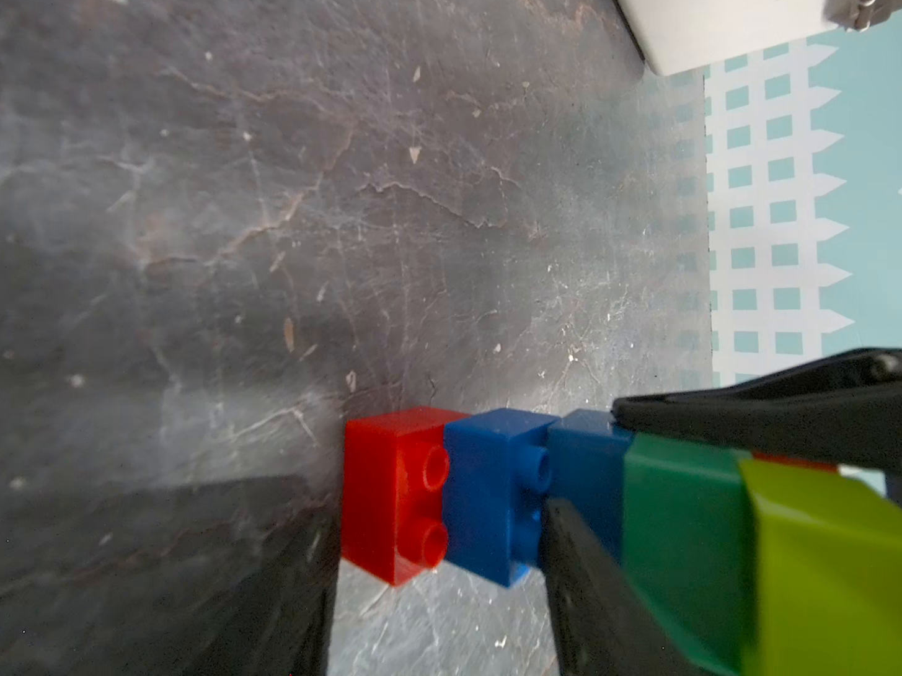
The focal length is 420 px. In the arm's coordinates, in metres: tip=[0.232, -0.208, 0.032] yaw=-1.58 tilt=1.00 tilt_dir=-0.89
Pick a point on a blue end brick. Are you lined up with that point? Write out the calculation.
Blue end brick: pixel (499, 478)
Where the gripper would land if lowered straight down: (425, 525)
Offset right in the image ≈ 0.009 m
Offset up in the image ≈ 0.010 m
Image right, in the arm's axes = (cos(yaw), sin(yaw)) = (cos(-1.58), sin(-1.58)) = (-0.009, -1.000)
Image up, in the arm's axes = (-sin(yaw), cos(yaw)) = (1.000, -0.009)
Move = offset right * image right + offset up * image up = 0.009 * (-0.009, -1.000) + 0.010 * (1.000, -0.009) = (0.010, -0.009) m
New position = tip + move = (0.232, -0.208) + (0.010, -0.009) = (0.242, -0.217) m
Distance to move = sqrt(0.010^2 + (-0.009)^2) = 0.013 m
Lined up (within 0.02 m)? 0.013 < 0.02, so yes
